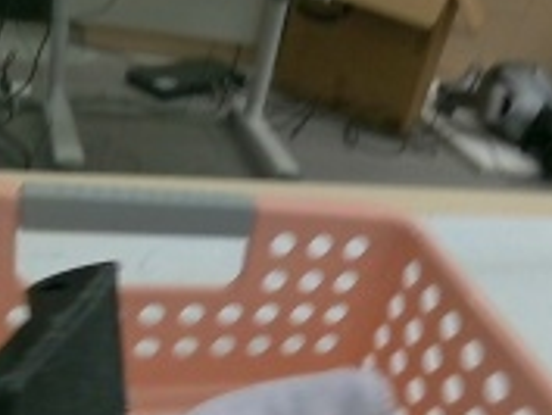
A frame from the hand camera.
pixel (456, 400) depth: 25.4 cm.
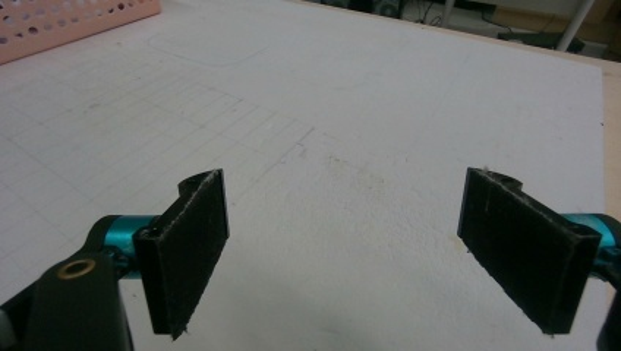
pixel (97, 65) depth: 34.2 cm.
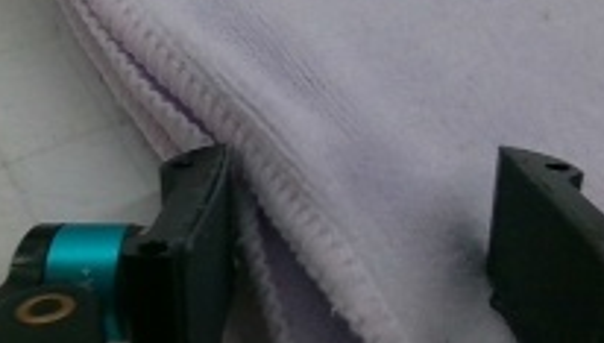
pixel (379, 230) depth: 9.6 cm.
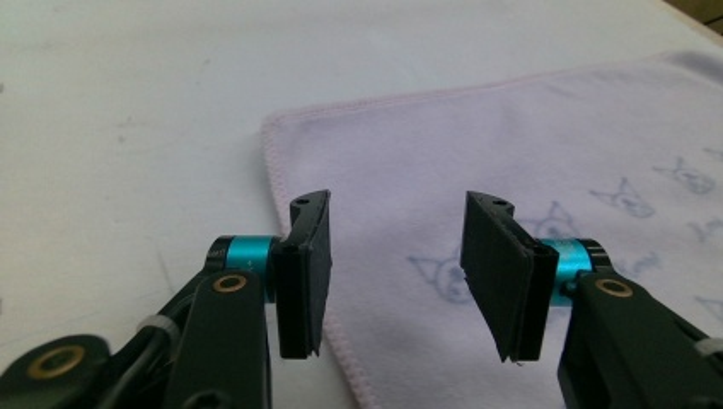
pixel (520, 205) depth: 17.2 cm.
